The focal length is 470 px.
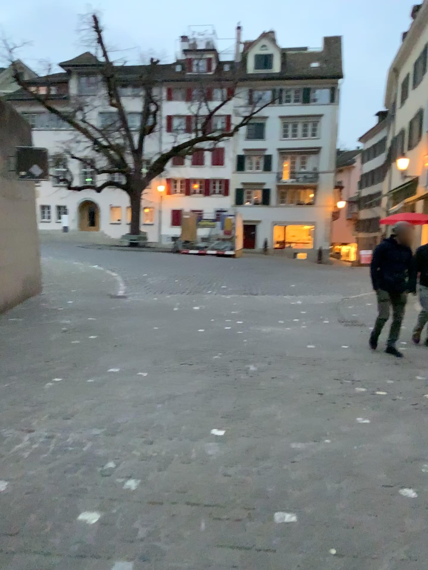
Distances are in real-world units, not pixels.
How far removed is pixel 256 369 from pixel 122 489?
8.41ft

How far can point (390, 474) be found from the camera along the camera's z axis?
286 centimetres

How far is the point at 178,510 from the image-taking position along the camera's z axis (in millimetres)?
2346

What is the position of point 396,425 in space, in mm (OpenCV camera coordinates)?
(1420, 1134, 3639)

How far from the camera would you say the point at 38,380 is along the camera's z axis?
415 cm

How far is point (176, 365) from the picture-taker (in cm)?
486

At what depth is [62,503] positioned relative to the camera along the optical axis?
234 centimetres

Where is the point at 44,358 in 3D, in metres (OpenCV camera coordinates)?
(-1.70, 0.81, 4.76)

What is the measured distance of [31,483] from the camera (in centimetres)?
250

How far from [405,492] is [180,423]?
1542 millimetres

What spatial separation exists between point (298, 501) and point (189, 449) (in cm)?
81

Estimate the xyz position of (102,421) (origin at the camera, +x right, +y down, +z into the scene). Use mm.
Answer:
(-794, 1022, 3381)

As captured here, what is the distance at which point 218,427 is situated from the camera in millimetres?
3393

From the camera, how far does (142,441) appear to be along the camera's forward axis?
3.10 m

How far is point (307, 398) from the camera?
412 centimetres

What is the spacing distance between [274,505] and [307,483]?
0.32 m
